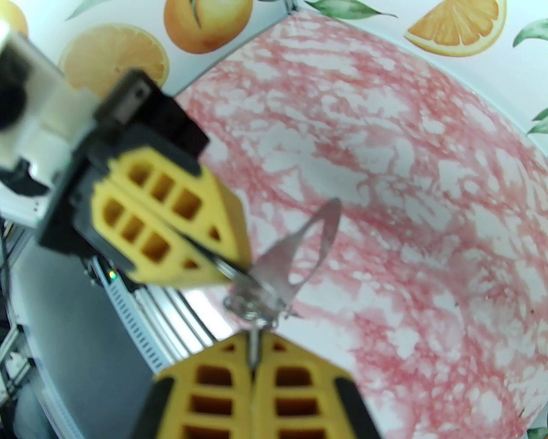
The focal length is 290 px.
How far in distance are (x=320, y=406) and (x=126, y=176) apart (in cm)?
10.3

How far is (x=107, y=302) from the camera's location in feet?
1.576

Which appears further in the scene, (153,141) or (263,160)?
(263,160)

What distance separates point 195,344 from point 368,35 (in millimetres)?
767

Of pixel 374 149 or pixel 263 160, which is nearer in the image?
pixel 374 149

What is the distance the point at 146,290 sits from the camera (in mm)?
470

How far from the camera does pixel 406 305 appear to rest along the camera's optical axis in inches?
13.75

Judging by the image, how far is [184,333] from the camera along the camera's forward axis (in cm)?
42.5

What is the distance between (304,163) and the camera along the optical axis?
18.82 inches

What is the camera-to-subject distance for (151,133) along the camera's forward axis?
0.108m

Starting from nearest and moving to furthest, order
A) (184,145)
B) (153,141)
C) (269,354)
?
(269,354)
(153,141)
(184,145)

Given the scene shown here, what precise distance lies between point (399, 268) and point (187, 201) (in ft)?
1.200

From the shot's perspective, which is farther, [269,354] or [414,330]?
[414,330]

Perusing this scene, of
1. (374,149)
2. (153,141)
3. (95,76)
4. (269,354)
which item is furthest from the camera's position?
(95,76)

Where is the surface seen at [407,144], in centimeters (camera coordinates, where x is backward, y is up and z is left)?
(-44.0, 11.0, -26.4)

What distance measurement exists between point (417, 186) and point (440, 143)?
0.108 metres

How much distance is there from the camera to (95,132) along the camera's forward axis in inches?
4.78

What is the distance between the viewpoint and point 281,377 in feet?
0.222

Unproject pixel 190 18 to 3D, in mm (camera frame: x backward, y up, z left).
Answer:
(-589, 478, 170)

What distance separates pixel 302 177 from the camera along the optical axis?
47.0 centimetres

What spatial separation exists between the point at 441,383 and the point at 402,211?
0.286m

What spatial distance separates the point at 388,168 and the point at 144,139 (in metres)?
0.420

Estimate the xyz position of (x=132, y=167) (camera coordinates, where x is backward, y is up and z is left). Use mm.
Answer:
(-107, 16, 50)
